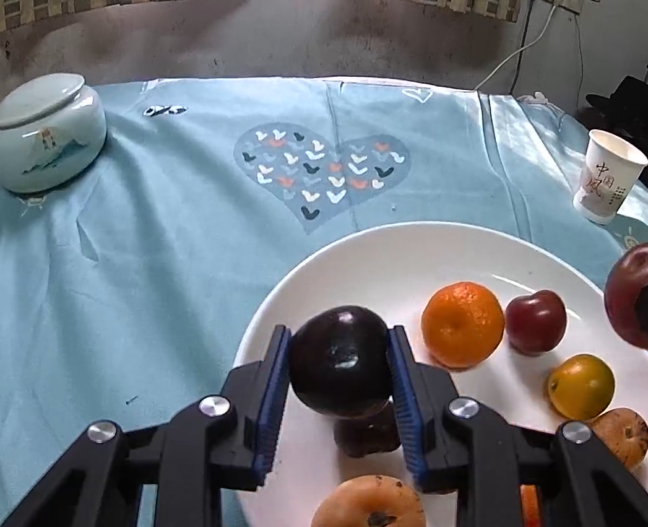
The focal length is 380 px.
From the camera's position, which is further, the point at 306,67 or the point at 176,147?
the point at 306,67

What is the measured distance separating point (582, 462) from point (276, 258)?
228 mm

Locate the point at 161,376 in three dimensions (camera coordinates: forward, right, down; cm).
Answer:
(19.1, -9.0, 6.4)

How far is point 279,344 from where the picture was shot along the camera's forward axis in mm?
111

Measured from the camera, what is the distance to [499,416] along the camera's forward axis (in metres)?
0.074

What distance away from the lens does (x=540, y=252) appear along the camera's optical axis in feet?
0.790

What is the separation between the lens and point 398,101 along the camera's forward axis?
1.443 feet

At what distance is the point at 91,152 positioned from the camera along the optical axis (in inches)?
12.22

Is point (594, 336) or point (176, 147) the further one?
point (176, 147)

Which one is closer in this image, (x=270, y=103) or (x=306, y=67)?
(x=270, y=103)

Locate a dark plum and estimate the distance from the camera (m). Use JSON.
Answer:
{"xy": [339, 369], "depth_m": 0.105}

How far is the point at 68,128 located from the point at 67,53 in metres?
0.775

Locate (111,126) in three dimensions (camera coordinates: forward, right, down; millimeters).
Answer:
(352, -236, -147)

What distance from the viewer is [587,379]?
6.48 inches

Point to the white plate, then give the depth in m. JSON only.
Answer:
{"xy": [381, 254], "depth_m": 0.237}

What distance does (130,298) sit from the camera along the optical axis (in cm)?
22.4

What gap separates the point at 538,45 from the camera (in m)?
0.858

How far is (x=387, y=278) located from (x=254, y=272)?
0.087 metres

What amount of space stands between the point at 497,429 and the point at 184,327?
0.185m
